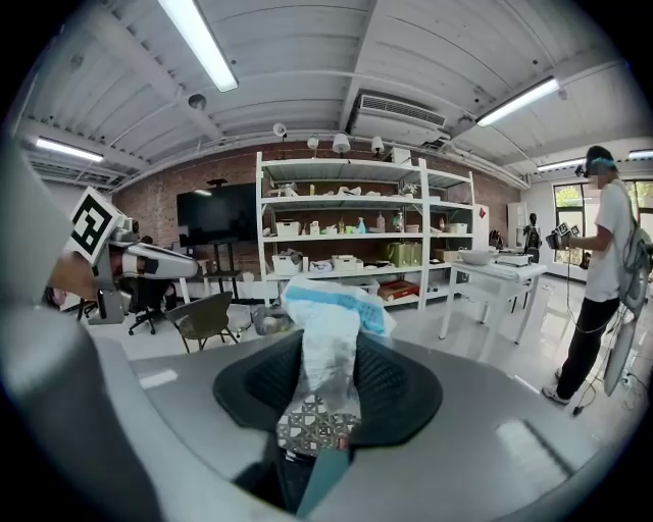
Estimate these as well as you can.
(1) 4 feet — is point 447,270 closer than that to the camera? (yes/no)
Solution: no
(2) Point 430,321 — depth (feet)?
Solution: approx. 5.0 feet
(3) In terms of distance to the camera, which is greater: point 288,213 or point 453,344?
Solution: point 288,213
(4) Does point 224,299 sit beyond the 2.2 feet mark from the camera? (yes/no)
Solution: yes
(5) distance point 224,299 and point 447,270
Use feet.
Solution: approx. 10.3 feet
(6) Measure point 288,213 to point 439,165, straight line. Use feet.
Solution: approx. 9.3 feet
